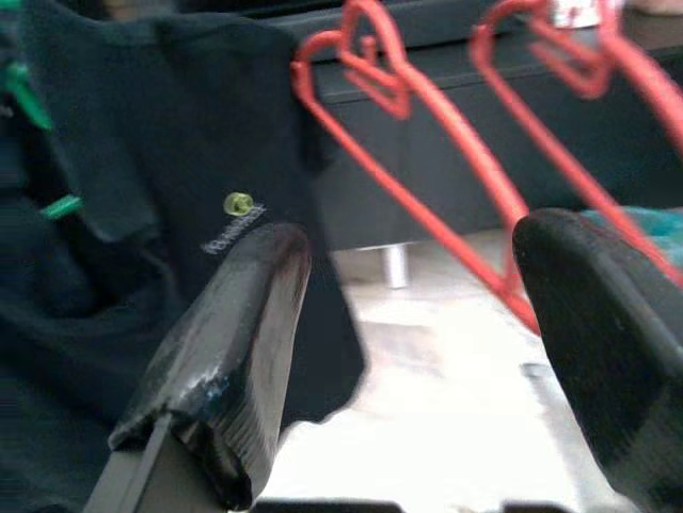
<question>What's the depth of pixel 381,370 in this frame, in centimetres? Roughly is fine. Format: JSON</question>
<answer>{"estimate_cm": 88}</answer>
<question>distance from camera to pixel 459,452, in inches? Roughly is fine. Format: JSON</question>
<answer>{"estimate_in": 29}</answer>
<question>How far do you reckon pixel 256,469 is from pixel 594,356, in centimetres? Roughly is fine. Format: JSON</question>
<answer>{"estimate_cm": 6}</answer>
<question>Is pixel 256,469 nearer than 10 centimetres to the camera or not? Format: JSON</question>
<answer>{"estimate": true}</answer>
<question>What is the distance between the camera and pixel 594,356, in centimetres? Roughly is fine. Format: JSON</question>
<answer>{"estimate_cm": 7}</answer>
